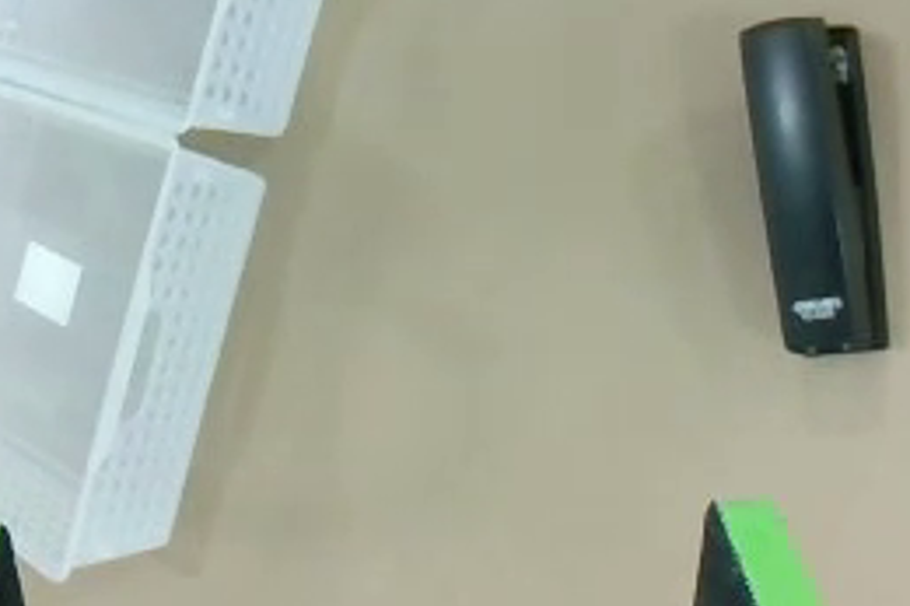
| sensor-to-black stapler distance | 407 millimeters |
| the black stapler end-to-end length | 114 millimeters |
